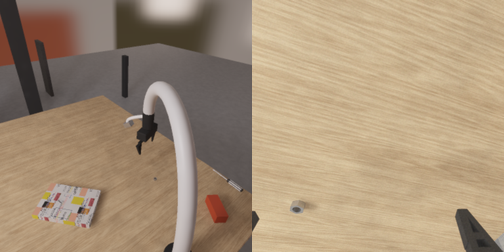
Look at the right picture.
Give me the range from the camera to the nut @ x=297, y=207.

21.6 centimetres.

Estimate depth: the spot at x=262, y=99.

15.9 centimetres.

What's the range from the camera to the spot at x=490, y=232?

25.7 centimetres.

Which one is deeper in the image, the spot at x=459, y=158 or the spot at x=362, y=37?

The spot at x=459, y=158.

